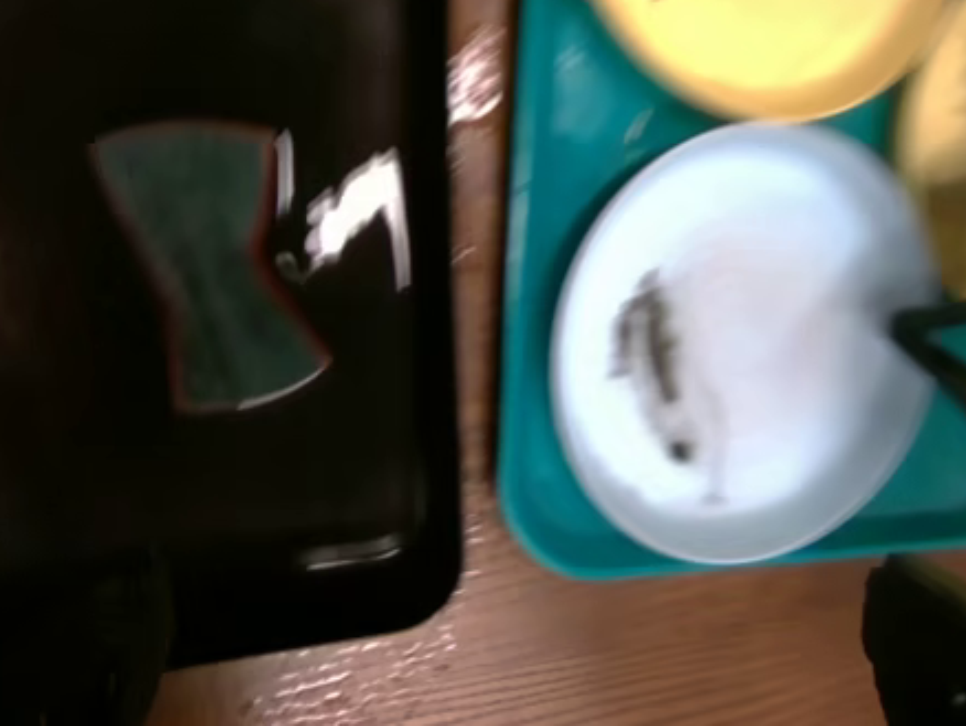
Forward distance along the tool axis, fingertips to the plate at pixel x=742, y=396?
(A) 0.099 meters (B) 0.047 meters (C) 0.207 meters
(C)
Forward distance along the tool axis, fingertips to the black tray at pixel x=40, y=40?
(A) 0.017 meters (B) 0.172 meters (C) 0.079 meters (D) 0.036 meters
(B)
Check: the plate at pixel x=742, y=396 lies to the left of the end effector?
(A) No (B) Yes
(A)
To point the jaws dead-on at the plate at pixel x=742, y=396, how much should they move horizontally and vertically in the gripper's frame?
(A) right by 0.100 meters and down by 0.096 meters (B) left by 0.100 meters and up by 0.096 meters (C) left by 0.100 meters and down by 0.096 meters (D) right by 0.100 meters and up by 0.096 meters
(A)
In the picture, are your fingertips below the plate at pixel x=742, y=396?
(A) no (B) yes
(B)
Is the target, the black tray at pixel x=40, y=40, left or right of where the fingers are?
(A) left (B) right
(A)
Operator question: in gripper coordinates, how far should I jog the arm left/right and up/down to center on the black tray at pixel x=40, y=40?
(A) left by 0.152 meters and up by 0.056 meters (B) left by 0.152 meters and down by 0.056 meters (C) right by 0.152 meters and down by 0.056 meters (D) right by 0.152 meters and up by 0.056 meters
(A)
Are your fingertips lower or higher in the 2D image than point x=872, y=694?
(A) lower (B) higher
(B)
